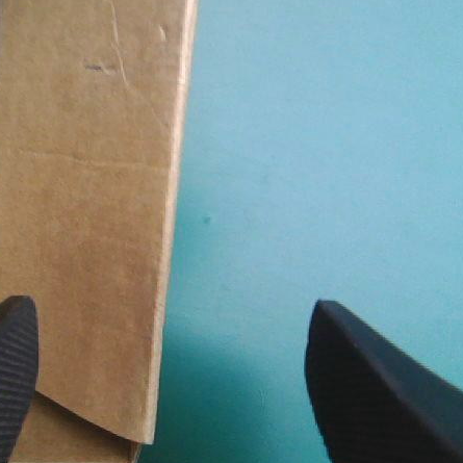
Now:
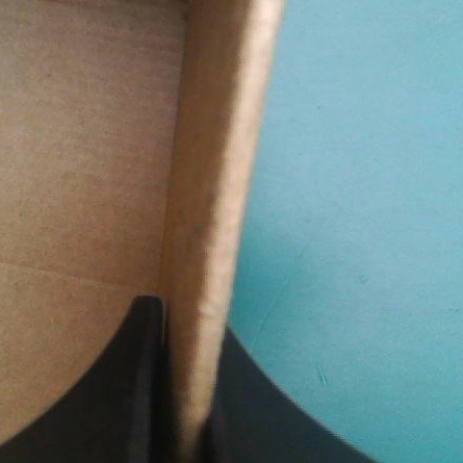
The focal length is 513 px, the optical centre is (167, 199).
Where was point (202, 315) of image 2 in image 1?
moved
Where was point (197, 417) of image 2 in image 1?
moved
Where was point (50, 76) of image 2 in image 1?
out of view
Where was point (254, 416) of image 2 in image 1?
on the gripper
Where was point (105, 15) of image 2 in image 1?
out of view
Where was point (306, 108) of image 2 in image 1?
out of view
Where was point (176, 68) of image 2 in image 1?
out of view
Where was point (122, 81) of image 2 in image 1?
out of view
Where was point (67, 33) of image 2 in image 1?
out of view
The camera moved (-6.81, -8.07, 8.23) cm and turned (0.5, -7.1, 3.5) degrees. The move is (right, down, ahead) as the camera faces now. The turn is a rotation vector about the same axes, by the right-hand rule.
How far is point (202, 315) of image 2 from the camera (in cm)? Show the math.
Match in image 1: it moved, so can't triangulate
Depth by eye ≈ 7.7 cm
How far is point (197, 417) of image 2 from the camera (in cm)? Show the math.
Match in image 1: it moved, so can't triangulate
Depth by eye ≈ 7.9 cm
